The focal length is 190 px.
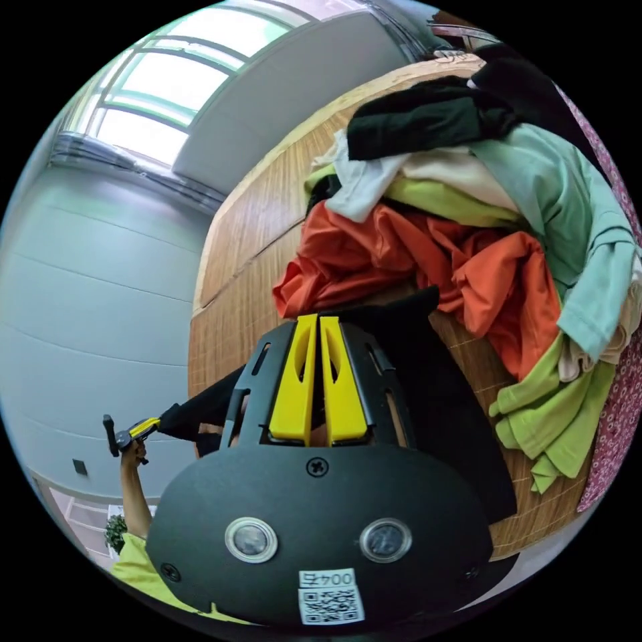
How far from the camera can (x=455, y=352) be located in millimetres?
259

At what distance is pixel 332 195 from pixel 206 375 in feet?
2.87

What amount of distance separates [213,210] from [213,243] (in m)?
1.73

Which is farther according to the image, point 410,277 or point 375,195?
point 410,277

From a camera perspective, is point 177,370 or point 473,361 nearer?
point 473,361

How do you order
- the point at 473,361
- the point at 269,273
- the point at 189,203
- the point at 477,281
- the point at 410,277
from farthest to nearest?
1. the point at 189,203
2. the point at 269,273
3. the point at 410,277
4. the point at 473,361
5. the point at 477,281

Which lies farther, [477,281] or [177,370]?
[177,370]

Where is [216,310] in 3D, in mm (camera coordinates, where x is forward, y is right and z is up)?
(813, -514, 83)

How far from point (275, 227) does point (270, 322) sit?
38.7 cm

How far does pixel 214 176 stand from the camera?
1785mm

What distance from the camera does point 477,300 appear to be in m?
0.18

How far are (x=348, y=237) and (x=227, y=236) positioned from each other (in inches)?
40.57

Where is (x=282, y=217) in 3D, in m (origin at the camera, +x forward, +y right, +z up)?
(0.632, -0.155, 0.419)

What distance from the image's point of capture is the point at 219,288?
0.85m

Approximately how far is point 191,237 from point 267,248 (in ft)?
7.86

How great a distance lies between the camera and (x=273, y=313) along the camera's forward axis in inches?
21.17

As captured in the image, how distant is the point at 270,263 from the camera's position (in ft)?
1.98

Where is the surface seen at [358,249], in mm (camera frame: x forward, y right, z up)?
(322, 64, 144)

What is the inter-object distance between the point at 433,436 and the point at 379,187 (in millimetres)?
402

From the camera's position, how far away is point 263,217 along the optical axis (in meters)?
0.74

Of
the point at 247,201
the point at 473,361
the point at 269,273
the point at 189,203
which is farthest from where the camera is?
the point at 189,203

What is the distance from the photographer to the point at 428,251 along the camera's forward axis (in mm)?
249

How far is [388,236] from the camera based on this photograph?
10.37 inches
